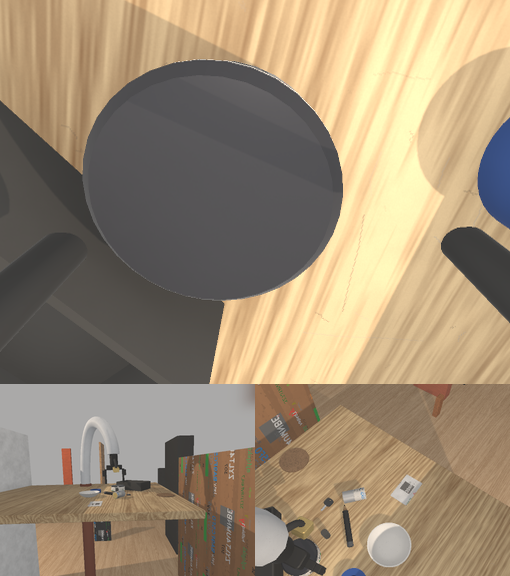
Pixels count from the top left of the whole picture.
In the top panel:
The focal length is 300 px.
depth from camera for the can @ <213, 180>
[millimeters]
94 mm
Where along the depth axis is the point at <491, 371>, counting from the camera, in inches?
6.7 in
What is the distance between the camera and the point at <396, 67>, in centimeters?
11.0 cm
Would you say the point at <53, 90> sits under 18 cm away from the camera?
yes
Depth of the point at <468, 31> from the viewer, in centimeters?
10.4 cm
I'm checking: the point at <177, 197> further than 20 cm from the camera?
no
